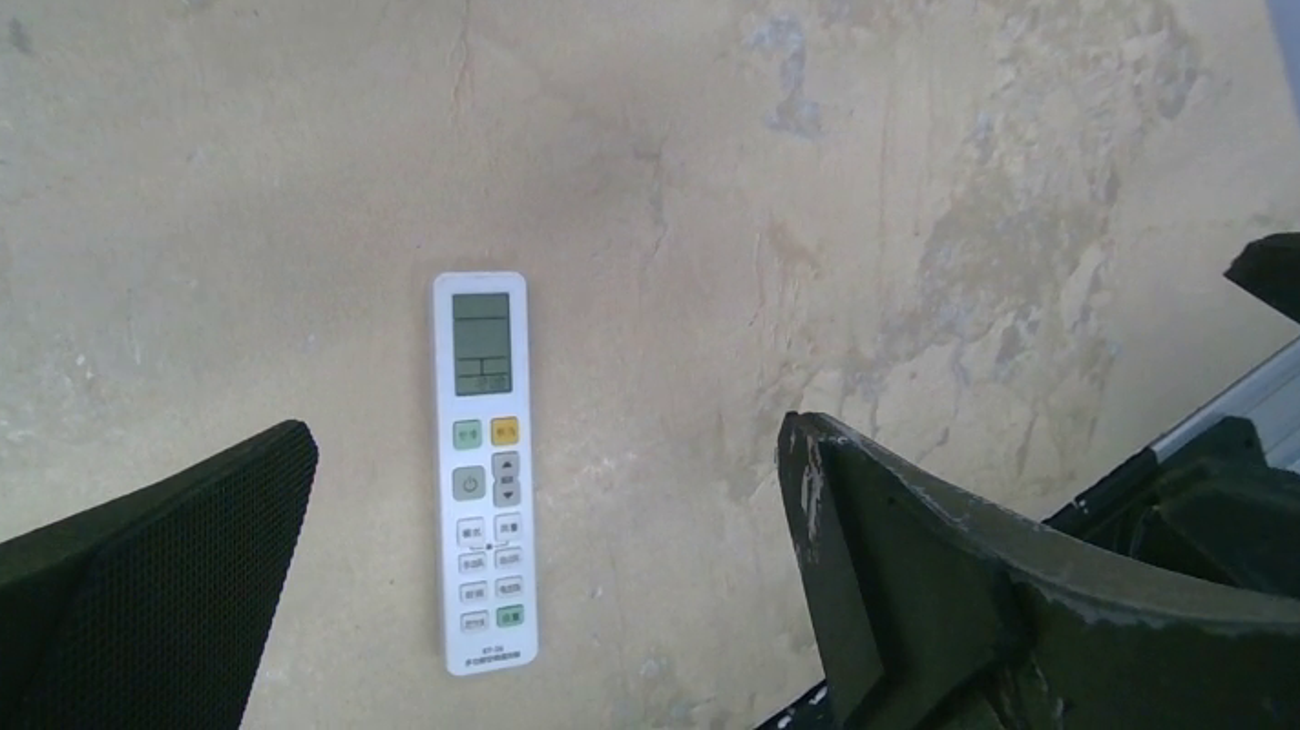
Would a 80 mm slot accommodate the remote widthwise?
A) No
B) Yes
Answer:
B) Yes
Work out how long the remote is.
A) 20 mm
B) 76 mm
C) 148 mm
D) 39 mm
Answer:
C) 148 mm
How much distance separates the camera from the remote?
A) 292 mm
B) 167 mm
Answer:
A) 292 mm
